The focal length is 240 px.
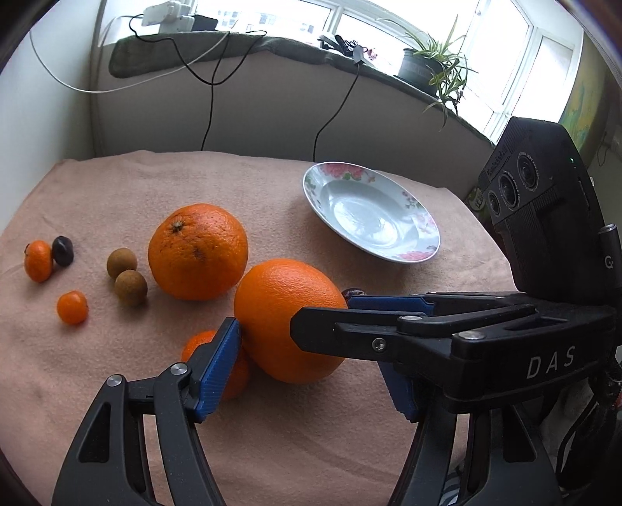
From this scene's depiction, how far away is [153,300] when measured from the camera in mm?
146

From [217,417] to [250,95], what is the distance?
46.3 centimetres

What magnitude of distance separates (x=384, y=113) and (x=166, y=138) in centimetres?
46.7

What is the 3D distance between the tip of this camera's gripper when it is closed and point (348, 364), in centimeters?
5.7

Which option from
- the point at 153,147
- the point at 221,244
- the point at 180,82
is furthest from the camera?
the point at 153,147

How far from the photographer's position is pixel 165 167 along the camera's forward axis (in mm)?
248

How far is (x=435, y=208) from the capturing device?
1.279 ft

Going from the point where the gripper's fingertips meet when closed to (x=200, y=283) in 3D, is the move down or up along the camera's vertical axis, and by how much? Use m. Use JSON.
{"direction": "up", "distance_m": 0.020}

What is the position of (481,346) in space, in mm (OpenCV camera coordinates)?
(39, 20, 40)

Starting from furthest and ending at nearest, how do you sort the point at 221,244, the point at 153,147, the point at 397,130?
the point at 397,130
the point at 153,147
the point at 221,244

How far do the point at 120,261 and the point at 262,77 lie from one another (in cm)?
38.6

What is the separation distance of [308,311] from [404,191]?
0.285m

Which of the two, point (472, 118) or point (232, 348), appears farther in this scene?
point (472, 118)

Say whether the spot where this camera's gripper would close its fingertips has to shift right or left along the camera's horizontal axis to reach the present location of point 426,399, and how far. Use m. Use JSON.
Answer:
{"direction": "right", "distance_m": 0.040}

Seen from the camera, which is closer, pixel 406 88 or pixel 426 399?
pixel 426 399

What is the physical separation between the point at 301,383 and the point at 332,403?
37mm

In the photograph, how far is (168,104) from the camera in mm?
316

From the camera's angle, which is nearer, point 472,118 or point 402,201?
point 402,201

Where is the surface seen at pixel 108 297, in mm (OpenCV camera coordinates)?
(-150, 29, 133)

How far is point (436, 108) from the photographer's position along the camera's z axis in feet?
1.503

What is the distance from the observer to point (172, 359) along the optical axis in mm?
125

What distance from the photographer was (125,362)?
0.110m

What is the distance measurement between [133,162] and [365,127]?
1.510ft

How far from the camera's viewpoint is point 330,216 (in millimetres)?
253

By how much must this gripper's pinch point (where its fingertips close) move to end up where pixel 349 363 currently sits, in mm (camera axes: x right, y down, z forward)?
(31, 40, 28)

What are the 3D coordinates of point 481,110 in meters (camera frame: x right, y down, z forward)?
(1.390, -1.178, 1.232)

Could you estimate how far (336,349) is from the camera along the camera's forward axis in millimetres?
86
